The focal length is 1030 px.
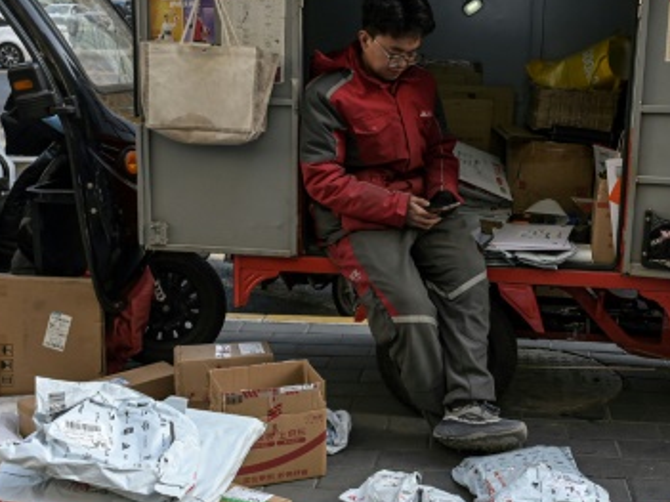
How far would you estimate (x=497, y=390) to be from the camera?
15.0 feet

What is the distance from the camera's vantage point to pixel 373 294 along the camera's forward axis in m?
4.17

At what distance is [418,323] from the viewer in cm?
408

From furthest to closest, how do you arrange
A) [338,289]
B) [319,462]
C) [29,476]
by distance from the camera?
[338,289], [319,462], [29,476]

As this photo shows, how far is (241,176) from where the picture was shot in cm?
431

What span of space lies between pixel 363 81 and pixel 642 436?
1.87m

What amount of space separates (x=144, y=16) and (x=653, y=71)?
2.04 metres

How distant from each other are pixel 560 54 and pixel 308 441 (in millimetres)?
2763

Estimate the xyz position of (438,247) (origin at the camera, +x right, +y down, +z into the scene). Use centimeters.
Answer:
(43, -2, 426)

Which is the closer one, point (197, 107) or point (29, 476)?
point (29, 476)

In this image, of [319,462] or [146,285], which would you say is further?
[146,285]

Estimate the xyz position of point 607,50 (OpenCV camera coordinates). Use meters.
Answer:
(1.38, -1.01, 5.11)

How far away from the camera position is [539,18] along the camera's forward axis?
5498 mm

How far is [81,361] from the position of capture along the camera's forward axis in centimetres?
470

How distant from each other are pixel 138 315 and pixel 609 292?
2166 millimetres

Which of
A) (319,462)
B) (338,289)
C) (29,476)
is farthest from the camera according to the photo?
(338,289)

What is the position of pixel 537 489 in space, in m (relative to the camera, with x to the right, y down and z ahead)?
(0.65, 0.76, 3.29)

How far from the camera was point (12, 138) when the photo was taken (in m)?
8.59

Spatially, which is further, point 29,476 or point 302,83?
point 302,83

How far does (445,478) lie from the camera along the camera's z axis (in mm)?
3909

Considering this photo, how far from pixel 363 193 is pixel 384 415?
106 centimetres

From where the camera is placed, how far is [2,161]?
19.0 ft

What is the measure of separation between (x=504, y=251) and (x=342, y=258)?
688 millimetres
